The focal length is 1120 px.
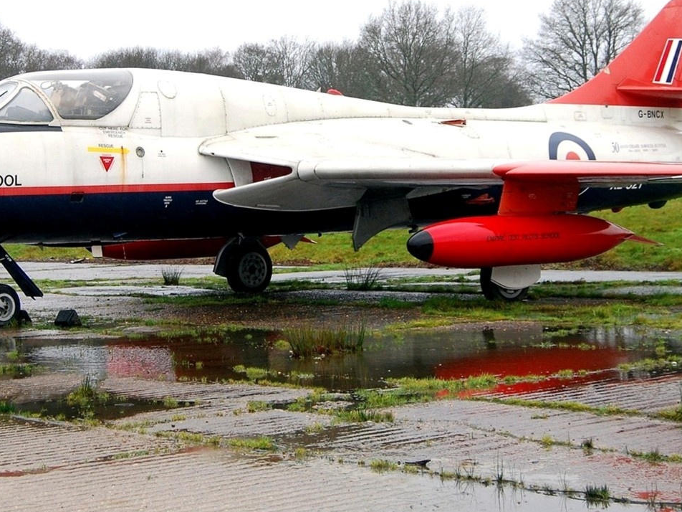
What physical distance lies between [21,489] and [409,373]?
365 cm

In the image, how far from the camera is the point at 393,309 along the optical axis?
13124 millimetres

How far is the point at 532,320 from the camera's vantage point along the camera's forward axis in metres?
11.5

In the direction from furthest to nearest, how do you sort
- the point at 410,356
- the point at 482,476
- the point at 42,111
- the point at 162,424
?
the point at 42,111 > the point at 410,356 > the point at 162,424 > the point at 482,476

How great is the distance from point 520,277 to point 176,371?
6140 millimetres

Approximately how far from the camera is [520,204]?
13438 mm

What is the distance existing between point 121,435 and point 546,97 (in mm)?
59852

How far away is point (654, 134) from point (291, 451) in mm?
13280

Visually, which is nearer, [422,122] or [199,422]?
[199,422]

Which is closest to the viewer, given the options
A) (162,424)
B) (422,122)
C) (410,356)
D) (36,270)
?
(162,424)

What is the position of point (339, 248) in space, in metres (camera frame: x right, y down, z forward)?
(-0.04, -0.18, 25.87)

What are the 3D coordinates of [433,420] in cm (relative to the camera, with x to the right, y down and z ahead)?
(53, 94, 654)

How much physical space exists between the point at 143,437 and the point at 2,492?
1208 mm

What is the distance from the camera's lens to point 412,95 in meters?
57.7

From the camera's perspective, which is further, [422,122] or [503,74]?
[503,74]

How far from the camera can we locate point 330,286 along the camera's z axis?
16.8m

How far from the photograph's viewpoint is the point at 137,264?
25.5m

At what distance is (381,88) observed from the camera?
58.9 metres

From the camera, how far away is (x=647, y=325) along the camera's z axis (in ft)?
35.3

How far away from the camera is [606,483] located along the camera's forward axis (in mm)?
5072

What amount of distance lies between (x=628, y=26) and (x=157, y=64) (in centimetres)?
2857

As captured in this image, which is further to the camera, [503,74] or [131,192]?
[503,74]

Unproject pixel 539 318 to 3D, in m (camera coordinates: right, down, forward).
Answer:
(2.03, 0.64, 11.66)
